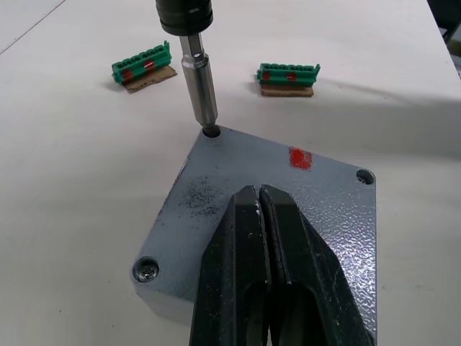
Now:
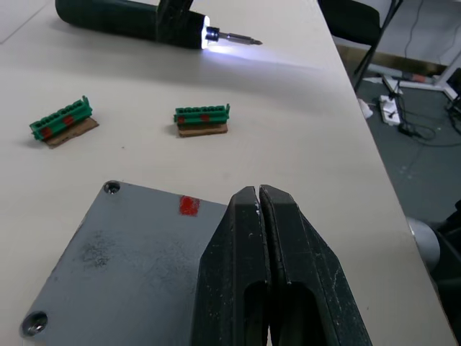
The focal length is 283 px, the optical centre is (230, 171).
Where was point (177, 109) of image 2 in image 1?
[263, 65]
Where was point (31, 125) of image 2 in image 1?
[113, 66]
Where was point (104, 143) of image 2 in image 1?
[182, 93]
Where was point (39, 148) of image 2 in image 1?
[118, 92]
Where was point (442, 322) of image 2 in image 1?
out of view
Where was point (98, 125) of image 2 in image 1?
[176, 74]
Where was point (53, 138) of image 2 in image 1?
[133, 82]
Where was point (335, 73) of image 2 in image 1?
[433, 46]
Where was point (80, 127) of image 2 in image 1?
[159, 74]
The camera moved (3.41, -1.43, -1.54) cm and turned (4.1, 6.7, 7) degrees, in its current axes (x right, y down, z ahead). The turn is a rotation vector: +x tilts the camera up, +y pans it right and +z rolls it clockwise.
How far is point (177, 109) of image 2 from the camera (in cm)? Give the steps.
In image 1: (263, 65)
Lens distortion: small
Corrected for the turn = (263, 65) rotated by (-4.1, -6.7, -7) degrees = (218, 87)
Shift in x = 218 − 177 = 41 px
Pixels from centre = 218 − 230 = -12 px
Depth = (focal length × move right − pixels from centre × move ahead) ÷ shift = (283 × 3.41 − (-12) × (-1.54)) ÷ 41 = (965.03 − 18.48) ÷ 41 = 946.55 ÷ 41 = 23.1 cm
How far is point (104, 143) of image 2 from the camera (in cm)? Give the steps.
In image 1: (182, 93)
Lens distortion: small
Corrected for the turn = (182, 93) rotated by (-4.1, -6.7, -7) degrees = (140, 121)
Shift in x = 140 − 104 = 36 px
Pixels from centre = 140 − 230 = -90 px
Depth = (focal length × move right − pixels from centre × move ahead) ÷ shift = (283 × 3.41 − (-90) × (-1.54)) ÷ 36 = (965.03 − 138.6) ÷ 36 = 826.43 ÷ 36 = 23.0 cm
